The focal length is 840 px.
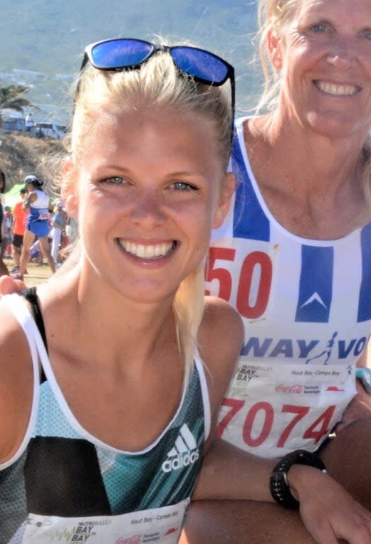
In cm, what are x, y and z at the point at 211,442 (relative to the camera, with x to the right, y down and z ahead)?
(7, 45, 222)

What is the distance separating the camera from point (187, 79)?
6.30 ft

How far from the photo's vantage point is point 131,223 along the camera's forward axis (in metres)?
1.79

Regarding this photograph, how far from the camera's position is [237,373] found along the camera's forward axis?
99.9 inches

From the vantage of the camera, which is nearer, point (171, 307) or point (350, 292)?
point (171, 307)

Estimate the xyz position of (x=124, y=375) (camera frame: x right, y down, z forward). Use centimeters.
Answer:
(-14, 24, 196)

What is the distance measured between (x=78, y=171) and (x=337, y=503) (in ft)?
3.31

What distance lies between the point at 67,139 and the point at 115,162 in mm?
375

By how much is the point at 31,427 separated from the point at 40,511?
0.19m

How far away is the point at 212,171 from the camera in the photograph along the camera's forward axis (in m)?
1.92

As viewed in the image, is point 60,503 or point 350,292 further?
point 350,292

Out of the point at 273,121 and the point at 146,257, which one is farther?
the point at 273,121

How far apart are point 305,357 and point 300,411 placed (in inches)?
6.5

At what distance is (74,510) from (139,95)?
0.90m

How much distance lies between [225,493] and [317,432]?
0.50 m

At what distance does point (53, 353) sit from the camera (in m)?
1.78

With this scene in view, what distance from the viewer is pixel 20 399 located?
165 centimetres

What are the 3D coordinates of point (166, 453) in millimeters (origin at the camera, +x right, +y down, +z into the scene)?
(-43, 405, 1897)

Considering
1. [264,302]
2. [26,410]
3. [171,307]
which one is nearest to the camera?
[26,410]

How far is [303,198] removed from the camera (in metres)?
2.71

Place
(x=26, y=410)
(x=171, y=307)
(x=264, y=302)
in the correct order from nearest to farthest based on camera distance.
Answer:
(x=26, y=410) → (x=171, y=307) → (x=264, y=302)

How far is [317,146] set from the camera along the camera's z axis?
2699 mm

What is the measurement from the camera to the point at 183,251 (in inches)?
73.3
